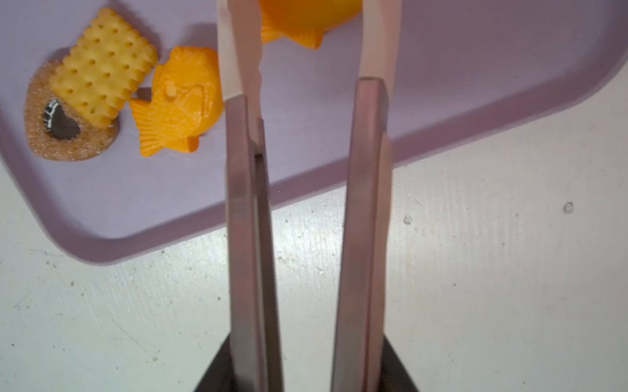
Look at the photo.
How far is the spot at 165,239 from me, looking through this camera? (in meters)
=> 0.197m.
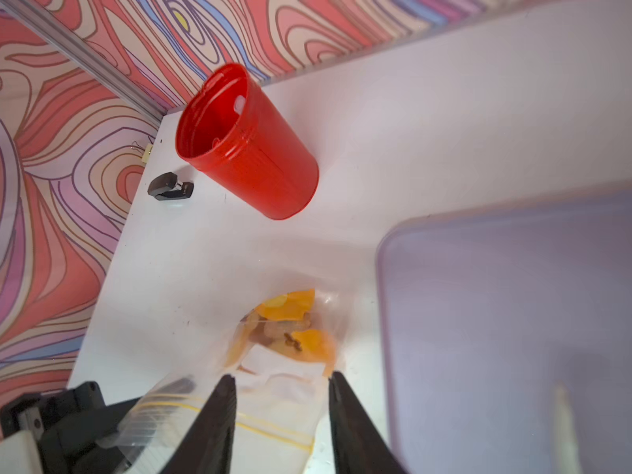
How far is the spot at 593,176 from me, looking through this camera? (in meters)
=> 0.251m.
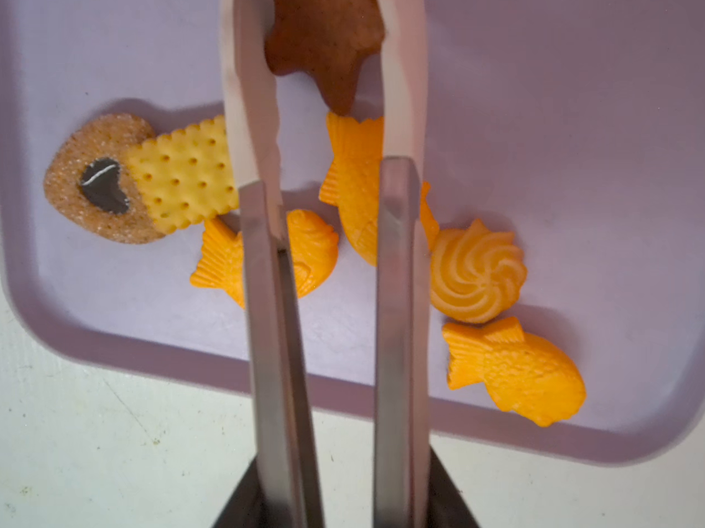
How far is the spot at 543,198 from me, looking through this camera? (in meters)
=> 0.155m.
